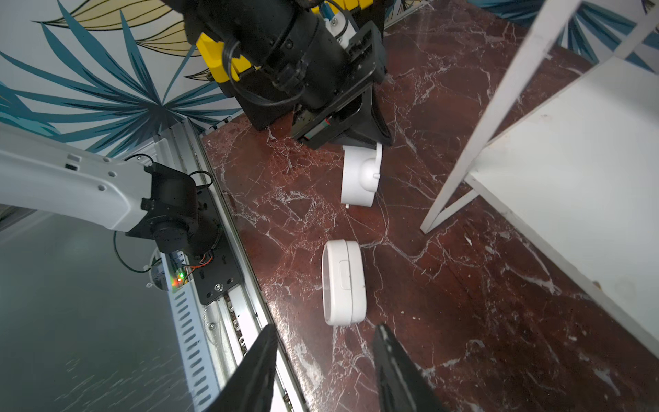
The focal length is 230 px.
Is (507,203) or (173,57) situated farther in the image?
(173,57)

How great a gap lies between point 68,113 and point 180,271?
1.199 ft

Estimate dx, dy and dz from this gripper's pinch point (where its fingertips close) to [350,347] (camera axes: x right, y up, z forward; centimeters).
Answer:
(3.4, -12.8, 21.1)

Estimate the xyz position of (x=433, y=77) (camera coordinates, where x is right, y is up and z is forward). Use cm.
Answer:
(22.7, 24.3, 47.9)

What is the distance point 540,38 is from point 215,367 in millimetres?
435

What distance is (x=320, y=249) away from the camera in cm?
36.9

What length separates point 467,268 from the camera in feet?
1.05

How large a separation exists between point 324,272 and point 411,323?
13.1 centimetres

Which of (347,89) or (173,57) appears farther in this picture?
(173,57)

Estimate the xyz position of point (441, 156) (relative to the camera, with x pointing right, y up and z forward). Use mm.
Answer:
(205, 75, 401)

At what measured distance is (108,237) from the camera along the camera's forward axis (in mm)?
442

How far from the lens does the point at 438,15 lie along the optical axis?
561 mm

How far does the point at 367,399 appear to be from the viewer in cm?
28.0

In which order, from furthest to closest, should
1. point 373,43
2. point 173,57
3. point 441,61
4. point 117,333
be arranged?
point 441,61 → point 173,57 → point 117,333 → point 373,43

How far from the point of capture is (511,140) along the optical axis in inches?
8.30

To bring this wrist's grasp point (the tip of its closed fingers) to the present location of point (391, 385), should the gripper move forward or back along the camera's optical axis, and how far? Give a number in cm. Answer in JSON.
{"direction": "back", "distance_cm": 2.1}

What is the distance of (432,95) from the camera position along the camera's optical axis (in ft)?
1.51

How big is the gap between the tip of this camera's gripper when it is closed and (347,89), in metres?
0.17

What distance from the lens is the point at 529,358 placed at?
0.888 ft

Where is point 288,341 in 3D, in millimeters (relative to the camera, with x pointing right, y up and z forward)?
(-49, -180, 321)

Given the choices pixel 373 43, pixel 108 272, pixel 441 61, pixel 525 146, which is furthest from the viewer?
pixel 441 61

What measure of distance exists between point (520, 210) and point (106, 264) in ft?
1.98

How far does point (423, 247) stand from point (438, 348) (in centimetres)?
12.0

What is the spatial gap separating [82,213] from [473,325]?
46.3 centimetres

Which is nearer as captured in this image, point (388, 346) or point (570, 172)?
point (388, 346)

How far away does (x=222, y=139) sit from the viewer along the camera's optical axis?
1.672 feet

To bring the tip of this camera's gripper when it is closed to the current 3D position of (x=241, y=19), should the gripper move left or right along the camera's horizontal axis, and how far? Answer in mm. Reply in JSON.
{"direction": "left", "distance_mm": 54}
